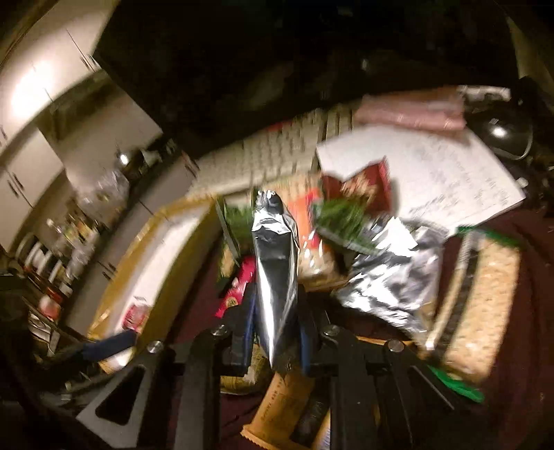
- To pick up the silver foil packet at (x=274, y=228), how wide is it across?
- Around 0.7 in.
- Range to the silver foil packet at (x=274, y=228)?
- Around 4.3 in.
